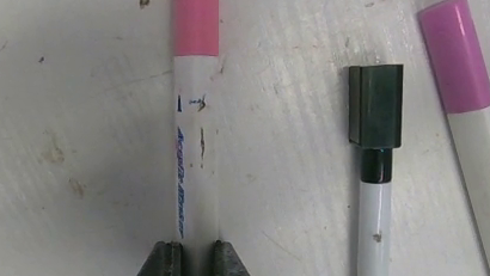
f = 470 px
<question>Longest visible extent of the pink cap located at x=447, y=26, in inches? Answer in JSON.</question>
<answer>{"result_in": 1.2}</answer>
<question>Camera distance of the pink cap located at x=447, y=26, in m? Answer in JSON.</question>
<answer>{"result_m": 0.127}</answer>
